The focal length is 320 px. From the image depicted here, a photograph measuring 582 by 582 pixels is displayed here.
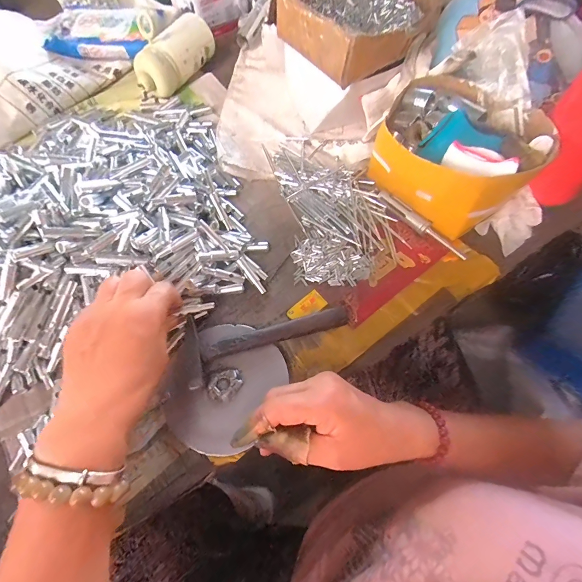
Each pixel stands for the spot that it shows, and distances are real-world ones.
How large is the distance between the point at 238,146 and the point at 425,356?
16.69 inches

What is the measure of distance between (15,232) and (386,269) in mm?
403

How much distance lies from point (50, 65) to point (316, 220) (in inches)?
19.61

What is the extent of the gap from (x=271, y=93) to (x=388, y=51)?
221 mm

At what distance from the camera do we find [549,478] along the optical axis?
299 millimetres

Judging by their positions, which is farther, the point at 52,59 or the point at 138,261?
the point at 52,59

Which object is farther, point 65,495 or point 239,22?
point 239,22

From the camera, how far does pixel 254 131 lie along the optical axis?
1.654ft

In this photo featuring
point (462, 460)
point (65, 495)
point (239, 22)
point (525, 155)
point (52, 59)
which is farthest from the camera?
point (239, 22)

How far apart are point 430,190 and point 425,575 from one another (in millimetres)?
352

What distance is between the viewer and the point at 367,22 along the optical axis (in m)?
0.450

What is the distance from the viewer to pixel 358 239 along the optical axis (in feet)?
1.338

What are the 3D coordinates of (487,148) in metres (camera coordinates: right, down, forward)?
(0.214, -0.155, 0.349)

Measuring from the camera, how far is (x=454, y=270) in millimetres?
383

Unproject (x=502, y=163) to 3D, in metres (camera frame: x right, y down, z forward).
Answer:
(0.218, -0.132, 0.330)

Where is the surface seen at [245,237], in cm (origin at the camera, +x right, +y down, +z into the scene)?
(-5.7, -6.9, 40.8)

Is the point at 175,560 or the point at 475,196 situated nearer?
the point at 475,196

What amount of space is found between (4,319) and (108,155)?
0.216m

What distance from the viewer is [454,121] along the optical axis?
1.167ft

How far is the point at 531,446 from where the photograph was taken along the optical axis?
0.315 m

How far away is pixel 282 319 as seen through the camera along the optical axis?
0.368 m

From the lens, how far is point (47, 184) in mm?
352

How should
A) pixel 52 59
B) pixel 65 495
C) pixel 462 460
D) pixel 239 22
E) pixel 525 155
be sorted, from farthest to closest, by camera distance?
1. pixel 239 22
2. pixel 52 59
3. pixel 525 155
4. pixel 462 460
5. pixel 65 495
